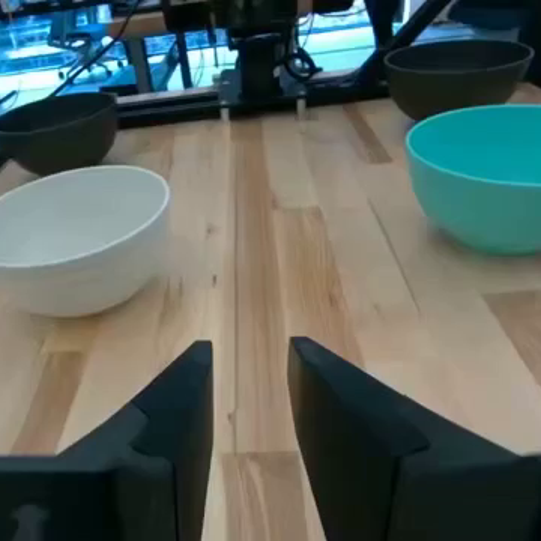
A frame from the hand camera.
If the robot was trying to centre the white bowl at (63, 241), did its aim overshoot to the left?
no
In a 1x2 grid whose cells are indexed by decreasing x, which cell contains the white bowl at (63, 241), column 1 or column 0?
column 1
